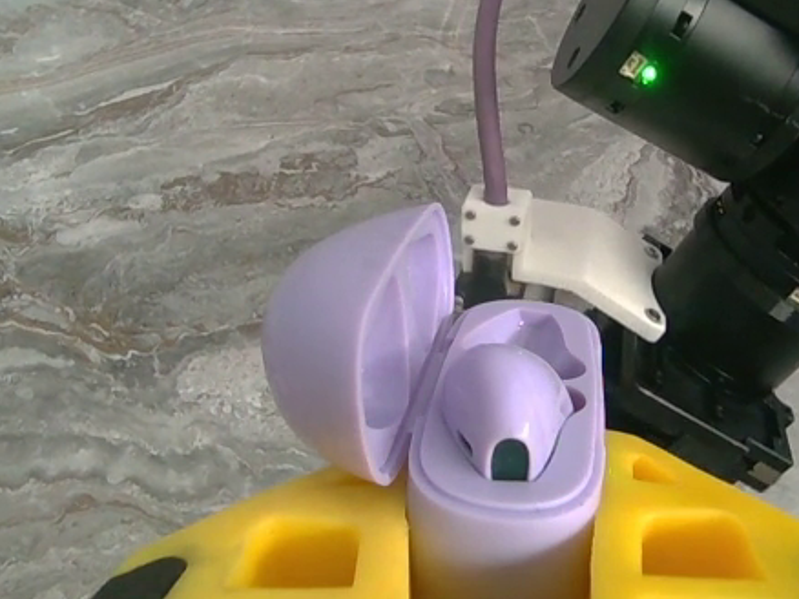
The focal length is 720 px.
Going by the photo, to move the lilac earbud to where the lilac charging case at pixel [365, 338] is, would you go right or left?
left
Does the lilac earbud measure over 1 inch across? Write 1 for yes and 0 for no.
0
